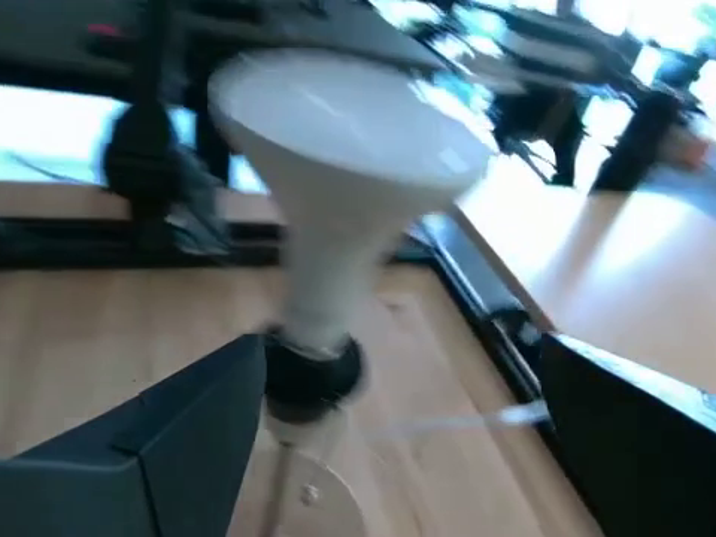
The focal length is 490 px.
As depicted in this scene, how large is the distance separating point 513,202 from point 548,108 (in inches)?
60.45

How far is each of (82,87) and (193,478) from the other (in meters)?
0.80

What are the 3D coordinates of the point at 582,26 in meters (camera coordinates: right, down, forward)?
(0.917, -0.990, 1.959)

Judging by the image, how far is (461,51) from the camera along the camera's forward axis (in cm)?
201.4

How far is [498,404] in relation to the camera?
50.0cm

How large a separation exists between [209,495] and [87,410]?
0.38 m

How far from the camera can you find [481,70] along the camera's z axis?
1932 mm

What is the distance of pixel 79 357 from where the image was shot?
0.43 meters

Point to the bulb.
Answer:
(343, 166)

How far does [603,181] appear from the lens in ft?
4.09

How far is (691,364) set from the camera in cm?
65.1

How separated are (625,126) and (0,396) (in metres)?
1.32

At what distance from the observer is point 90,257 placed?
52.2cm

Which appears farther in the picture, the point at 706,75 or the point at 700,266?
the point at 706,75

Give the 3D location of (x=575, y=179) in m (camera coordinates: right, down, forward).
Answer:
(1.124, -0.459, 2.492)

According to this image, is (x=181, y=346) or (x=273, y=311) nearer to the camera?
(x=181, y=346)

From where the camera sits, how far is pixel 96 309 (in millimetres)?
483

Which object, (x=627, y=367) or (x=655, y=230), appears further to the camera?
(x=655, y=230)
